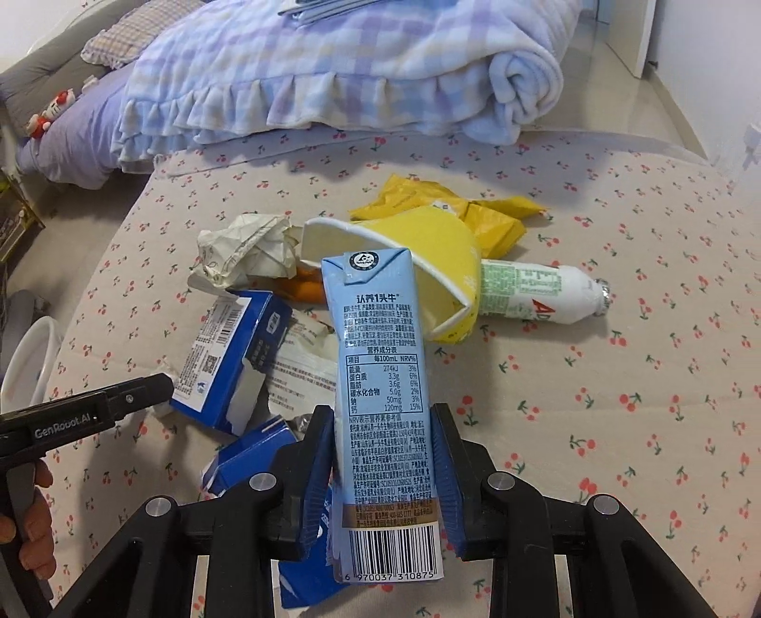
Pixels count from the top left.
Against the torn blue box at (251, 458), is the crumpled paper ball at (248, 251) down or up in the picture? up
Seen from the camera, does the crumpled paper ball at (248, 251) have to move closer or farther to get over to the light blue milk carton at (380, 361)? closer
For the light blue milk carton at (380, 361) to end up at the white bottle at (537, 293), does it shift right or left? right
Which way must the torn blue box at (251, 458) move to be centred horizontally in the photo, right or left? right
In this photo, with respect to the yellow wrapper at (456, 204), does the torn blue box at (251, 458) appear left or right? left
